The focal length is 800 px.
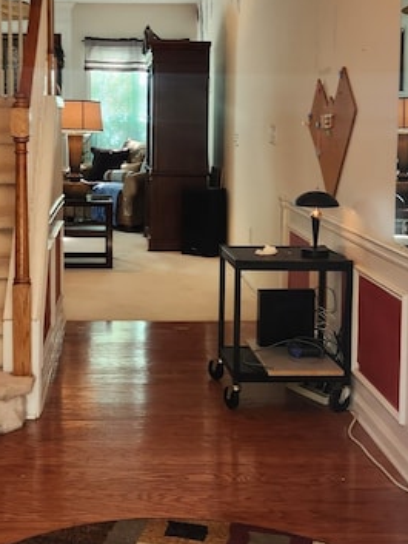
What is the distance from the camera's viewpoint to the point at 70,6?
10.4 meters

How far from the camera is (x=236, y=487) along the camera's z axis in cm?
288

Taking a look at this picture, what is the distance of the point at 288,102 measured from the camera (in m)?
4.94

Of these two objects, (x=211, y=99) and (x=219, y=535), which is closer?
(x=219, y=535)

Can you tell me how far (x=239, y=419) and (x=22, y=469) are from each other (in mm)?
1009

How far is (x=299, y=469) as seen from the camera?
3.05m

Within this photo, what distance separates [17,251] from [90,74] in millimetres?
7683

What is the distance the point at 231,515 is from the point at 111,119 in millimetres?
8696

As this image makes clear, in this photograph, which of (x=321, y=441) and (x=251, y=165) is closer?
(x=321, y=441)

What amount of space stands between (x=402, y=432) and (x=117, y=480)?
3.50 feet

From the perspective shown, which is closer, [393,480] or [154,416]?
[393,480]

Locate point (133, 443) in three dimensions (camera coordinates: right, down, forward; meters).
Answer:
(-0.29, 0.68, 3.23)

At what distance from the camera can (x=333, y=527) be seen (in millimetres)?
2627

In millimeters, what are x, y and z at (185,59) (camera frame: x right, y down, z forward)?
(-196, -2209, 8192)

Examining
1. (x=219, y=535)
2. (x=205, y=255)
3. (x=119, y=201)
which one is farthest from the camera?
(x=119, y=201)

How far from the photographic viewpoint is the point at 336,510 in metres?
2.75

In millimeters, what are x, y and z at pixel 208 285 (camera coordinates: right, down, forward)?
(28, 103, 6397)

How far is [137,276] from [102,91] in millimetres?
4682

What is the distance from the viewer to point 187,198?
8.10m

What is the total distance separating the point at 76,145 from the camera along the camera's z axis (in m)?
10.3

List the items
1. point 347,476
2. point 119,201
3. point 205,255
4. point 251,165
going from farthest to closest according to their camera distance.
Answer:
point 119,201
point 205,255
point 251,165
point 347,476

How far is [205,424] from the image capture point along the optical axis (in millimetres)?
3455

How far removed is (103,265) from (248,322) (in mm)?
2419
